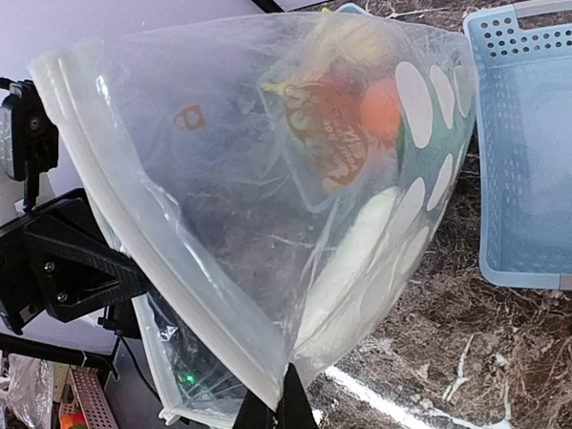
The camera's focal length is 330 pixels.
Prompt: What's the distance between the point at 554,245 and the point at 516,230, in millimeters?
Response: Roughly 43 mm.

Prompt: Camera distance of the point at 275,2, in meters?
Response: About 0.73 m.

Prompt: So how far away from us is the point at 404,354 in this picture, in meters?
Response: The point at 404,354 sits about 0.30 m away.

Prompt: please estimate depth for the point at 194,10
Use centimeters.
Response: 64 cm, roughly.

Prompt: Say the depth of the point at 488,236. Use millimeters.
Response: Around 222 mm.

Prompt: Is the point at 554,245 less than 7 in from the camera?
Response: No.

